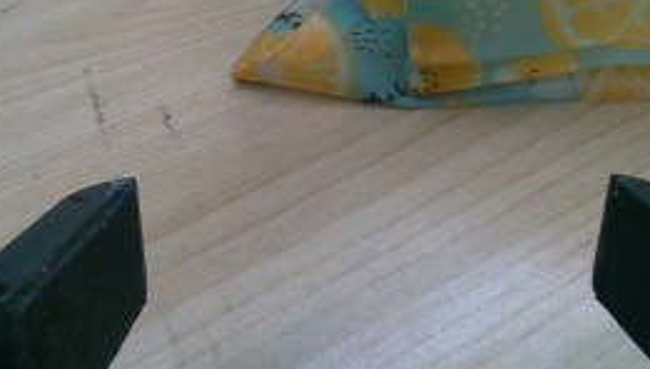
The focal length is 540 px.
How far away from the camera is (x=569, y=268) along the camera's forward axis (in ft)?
0.47

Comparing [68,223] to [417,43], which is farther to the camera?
[417,43]

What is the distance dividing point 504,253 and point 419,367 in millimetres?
39

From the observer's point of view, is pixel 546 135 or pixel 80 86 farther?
pixel 80 86

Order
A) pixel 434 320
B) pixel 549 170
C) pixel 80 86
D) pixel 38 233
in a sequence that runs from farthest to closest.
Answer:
pixel 80 86
pixel 549 170
pixel 434 320
pixel 38 233

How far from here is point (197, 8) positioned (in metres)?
0.21

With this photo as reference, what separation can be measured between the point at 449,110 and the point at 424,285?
6.1 centimetres

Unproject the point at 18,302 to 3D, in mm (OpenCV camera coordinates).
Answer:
(-35, 13, 60)

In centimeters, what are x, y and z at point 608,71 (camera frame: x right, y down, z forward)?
(8.7, -3.5, 16.7)

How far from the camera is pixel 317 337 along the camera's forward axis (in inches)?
5.48

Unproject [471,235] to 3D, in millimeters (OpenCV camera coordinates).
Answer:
(41, 14, 152)

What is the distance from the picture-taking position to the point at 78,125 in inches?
7.24

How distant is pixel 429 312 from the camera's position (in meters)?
0.14

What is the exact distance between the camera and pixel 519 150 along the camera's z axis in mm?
166

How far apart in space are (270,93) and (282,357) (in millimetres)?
90

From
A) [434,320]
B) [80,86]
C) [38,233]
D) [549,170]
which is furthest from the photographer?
[80,86]

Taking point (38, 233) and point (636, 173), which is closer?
point (38, 233)

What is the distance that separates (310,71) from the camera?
176mm

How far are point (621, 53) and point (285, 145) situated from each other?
105mm

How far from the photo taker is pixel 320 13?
173 millimetres

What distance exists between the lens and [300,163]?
16.9 cm

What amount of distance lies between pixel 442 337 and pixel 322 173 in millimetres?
59

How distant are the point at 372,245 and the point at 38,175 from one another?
0.11 meters
